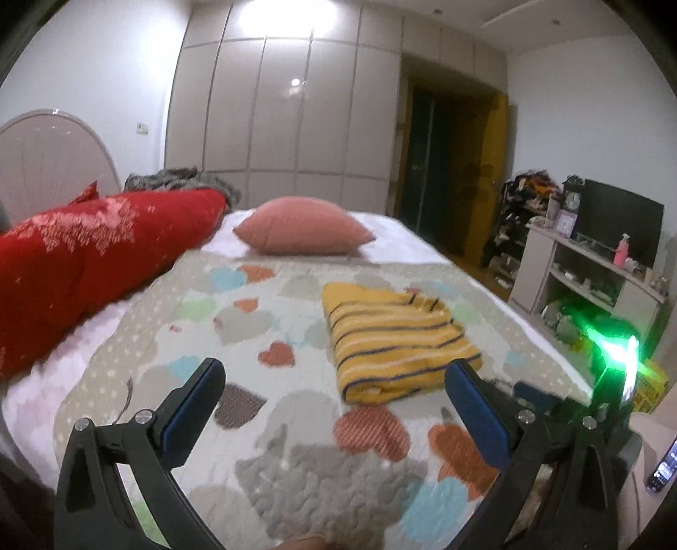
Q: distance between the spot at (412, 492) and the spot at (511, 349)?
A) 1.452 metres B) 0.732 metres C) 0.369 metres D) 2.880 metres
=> C)
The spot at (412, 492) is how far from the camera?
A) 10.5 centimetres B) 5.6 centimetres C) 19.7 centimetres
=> C)
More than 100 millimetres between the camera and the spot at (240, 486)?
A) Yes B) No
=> A)
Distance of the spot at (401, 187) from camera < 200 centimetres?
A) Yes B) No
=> B)
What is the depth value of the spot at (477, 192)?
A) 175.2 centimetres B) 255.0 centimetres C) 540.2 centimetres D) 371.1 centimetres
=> B)
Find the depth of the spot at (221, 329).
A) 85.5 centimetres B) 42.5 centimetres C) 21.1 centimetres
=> B)
